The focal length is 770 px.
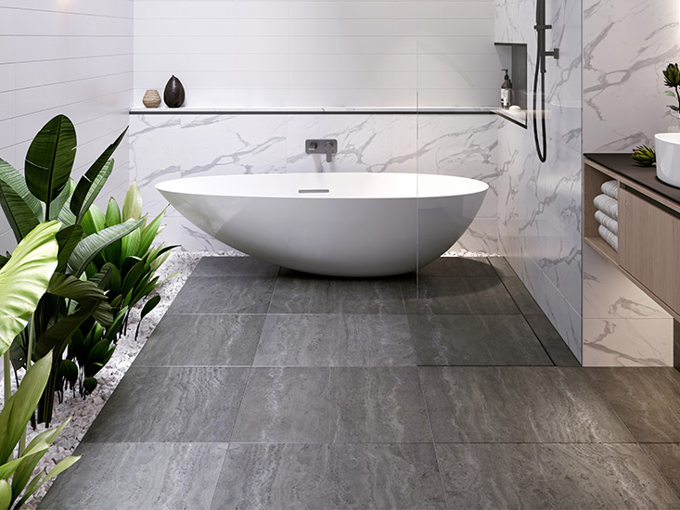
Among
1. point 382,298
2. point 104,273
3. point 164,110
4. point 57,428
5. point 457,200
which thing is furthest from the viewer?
point 164,110

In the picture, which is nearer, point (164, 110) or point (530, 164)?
point (530, 164)

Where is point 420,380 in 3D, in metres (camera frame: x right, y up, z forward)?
(0.36, -0.56, 3.44)

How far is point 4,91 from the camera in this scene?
357 centimetres

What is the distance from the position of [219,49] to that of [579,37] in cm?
331

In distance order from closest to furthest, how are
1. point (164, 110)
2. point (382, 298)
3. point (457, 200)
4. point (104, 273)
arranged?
point (104, 273), point (457, 200), point (382, 298), point (164, 110)

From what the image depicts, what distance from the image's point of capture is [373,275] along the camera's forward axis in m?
4.89

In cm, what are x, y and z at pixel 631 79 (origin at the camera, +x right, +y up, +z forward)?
(128, 77, 334)

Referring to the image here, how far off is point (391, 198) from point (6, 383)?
2584 millimetres

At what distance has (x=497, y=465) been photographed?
2.65 metres

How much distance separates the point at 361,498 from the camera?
97.3 inches

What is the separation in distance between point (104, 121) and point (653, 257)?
386 centimetres

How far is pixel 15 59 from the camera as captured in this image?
371cm

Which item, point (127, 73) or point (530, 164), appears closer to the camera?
point (530, 164)

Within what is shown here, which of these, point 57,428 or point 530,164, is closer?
point 57,428

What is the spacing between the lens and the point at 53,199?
8.77 ft

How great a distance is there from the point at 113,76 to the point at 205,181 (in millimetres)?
984

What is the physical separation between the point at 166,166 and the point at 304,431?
11.4 feet

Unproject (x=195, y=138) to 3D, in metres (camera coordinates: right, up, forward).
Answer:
(-1.10, 0.89, 5.87)

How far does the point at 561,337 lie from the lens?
3774mm

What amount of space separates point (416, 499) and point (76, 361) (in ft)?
5.96

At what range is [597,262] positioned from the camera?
3420mm

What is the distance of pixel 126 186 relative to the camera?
583 centimetres
